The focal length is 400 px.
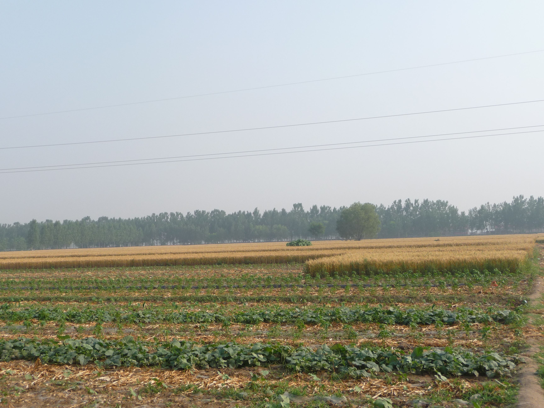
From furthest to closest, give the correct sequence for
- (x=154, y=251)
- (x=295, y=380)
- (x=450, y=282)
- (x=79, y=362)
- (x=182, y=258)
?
(x=154, y=251), (x=182, y=258), (x=450, y=282), (x=79, y=362), (x=295, y=380)

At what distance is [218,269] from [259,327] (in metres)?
19.7

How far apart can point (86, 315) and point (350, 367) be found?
879cm

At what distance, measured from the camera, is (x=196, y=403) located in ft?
17.6

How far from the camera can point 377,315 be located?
10.4 meters

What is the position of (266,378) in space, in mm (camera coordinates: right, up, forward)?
(-90, -2716, 6293)

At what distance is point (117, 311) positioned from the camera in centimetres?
1230

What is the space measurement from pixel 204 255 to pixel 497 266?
81.4ft

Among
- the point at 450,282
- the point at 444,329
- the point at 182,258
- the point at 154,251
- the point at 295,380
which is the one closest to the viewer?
the point at 295,380

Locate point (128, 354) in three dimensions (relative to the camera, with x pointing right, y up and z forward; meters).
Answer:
(-2.55, -2.67, 7.16)

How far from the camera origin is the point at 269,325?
10.3m

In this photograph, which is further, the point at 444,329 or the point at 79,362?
the point at 444,329

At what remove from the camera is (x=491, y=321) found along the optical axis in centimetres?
960

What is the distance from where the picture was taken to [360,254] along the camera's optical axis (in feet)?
89.2

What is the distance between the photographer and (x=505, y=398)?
16.7 feet

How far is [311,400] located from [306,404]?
0.18 meters

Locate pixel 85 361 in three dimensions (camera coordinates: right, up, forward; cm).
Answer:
(-327, -276, 709)

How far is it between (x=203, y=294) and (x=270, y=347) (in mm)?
10497

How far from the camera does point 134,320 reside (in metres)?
11.1

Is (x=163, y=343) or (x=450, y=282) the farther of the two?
(x=450, y=282)

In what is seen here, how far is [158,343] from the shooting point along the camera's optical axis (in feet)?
25.9

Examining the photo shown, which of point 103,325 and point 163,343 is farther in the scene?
point 103,325

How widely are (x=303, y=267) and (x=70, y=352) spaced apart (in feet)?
73.2
